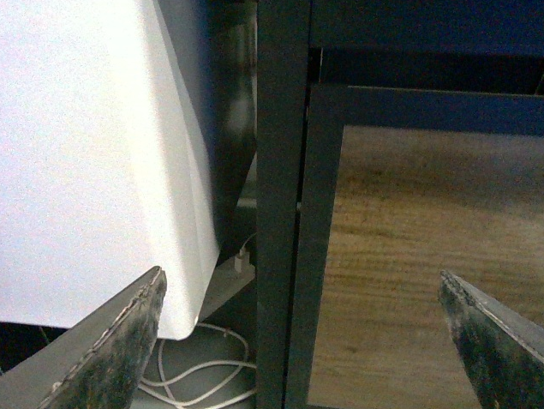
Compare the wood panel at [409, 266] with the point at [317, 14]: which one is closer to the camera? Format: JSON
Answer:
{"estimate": "point at [317, 14]"}
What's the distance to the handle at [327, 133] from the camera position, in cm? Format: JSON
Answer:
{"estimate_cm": null}
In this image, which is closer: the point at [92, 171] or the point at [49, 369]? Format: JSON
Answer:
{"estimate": "point at [49, 369]"}
